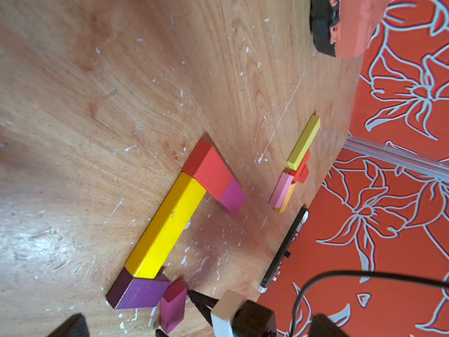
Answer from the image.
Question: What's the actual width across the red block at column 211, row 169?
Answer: 1.2in

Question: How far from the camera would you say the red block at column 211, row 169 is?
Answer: 8.0in

